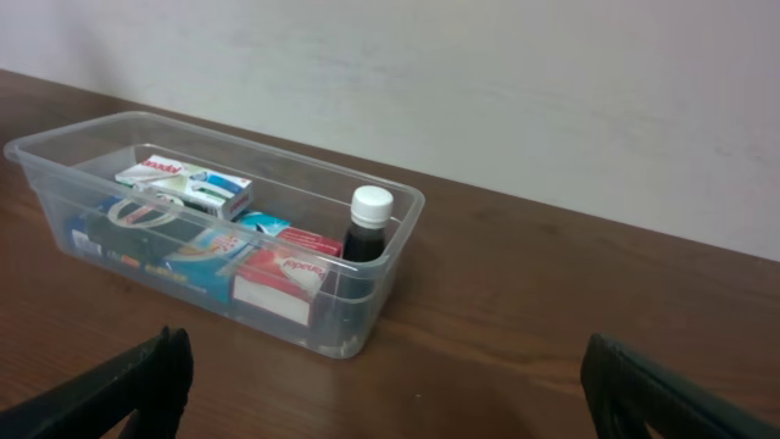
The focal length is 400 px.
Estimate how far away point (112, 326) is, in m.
0.296
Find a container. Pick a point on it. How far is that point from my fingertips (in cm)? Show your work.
Where the fingertips would meet: at (385, 363), depth ≈ 9.5 cm
Container: at (294, 194), depth ≈ 38.0 cm
Ahead = object depth - fingertip depth = 38.0 - 9.5 = 28.5 cm
Right of the fingertips ≈ -8.8 cm
Down from the fingertips ≈ -5.7 cm
Straight-line distance = √(ahead² + right² + down²) = √(28.5² + (-8.8)² + (-5.7)²) = 30.4 cm
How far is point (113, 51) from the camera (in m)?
0.677
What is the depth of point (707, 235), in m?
0.547
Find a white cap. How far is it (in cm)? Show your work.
Location: (372, 199)
Edge pixels: (352, 203), (391, 211)
Size in the image = √((391 - 352)² + (211 - 203)²) = 40 px
True size ≈ 2.8 cm
Distance = focal length · true size / size in the image = 400 · 2.8 / 40 = 28.0 cm
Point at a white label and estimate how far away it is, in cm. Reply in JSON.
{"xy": [85, 244], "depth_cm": 33.3}
